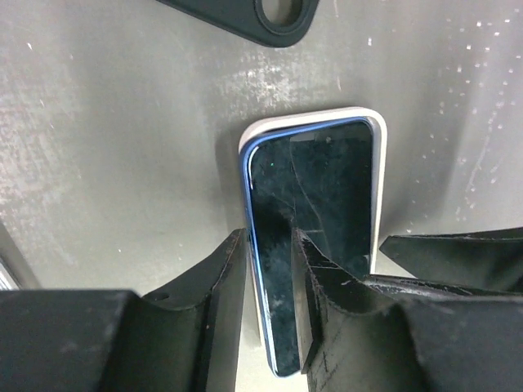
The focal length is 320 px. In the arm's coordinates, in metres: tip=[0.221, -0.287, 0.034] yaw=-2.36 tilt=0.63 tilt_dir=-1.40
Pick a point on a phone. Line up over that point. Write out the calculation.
Phone: at (313, 167)
Where the gripper would land: (264, 233)
Error right in the image ≈ 0.025 m
Error up in the image ≈ 0.030 m
Image right, in the arm's axes = (cos(yaw), sin(yaw)) = (cos(-2.36), sin(-2.36)) = (-0.710, -0.704)
Image up, in the arm's axes = (-sin(yaw), cos(yaw)) = (0.704, -0.710)
Move = error right · image right + error up · image up = 0.025 · (-0.710, -0.704) + 0.030 · (0.704, -0.710) = (0.003, -0.039) m
Goal = tip + move = (0.221, -0.287) + (0.003, -0.039) = (0.224, -0.326) m
Length of the move = √(0.003² + (-0.039)²) = 0.039 m
Already lined up (within 0.02 m)? 0.039 ≥ 0.02, so no
